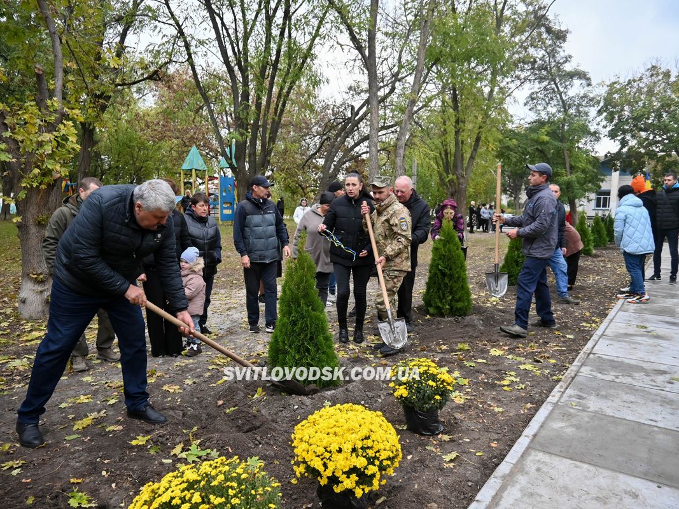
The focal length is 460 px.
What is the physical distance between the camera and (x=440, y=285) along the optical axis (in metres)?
7.11

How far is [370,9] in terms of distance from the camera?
11503 mm

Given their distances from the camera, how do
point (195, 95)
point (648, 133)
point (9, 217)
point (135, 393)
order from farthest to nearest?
point (9, 217)
point (648, 133)
point (195, 95)
point (135, 393)

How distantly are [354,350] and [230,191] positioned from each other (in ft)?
92.9

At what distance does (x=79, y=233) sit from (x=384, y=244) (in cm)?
362

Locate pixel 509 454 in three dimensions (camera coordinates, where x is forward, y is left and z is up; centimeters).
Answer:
(318, -115, -135)

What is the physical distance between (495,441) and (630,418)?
1.21 metres

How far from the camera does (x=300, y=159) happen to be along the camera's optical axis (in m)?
27.1

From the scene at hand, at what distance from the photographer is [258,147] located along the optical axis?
73.7 ft

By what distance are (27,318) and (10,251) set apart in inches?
458

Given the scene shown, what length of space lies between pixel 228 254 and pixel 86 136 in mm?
6036

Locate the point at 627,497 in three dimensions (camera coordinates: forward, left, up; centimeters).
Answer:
(274, -166, -141)

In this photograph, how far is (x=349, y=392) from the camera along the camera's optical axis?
4.08 meters

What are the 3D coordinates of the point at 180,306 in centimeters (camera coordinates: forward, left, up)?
(396, 137, -45)

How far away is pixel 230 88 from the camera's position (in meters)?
13.8

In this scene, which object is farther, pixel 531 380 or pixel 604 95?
pixel 604 95

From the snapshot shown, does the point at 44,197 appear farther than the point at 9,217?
No

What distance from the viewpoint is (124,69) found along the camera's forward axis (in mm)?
11248

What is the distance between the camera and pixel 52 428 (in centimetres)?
364

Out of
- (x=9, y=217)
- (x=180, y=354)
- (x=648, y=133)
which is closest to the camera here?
(x=180, y=354)

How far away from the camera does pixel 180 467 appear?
2519mm

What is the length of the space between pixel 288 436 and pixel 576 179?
32.2 meters
